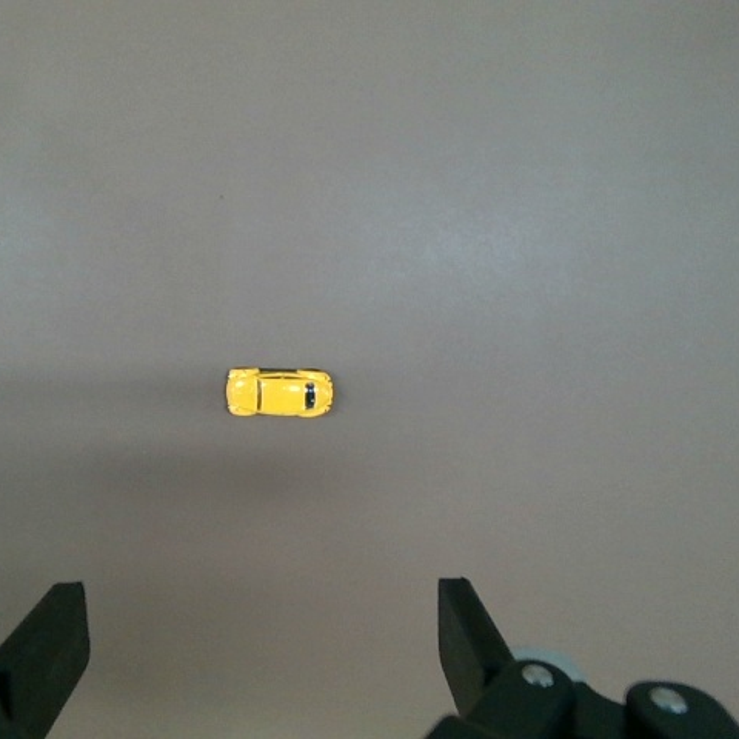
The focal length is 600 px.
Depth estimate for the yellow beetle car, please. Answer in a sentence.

By my estimate, the yellow beetle car is 0.571 m from the camera.

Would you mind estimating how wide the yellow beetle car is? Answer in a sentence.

A gripper closing on the yellow beetle car needs an opening of about 0.043 m.

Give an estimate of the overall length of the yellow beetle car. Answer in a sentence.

Physically, the yellow beetle car is about 0.102 m in length.

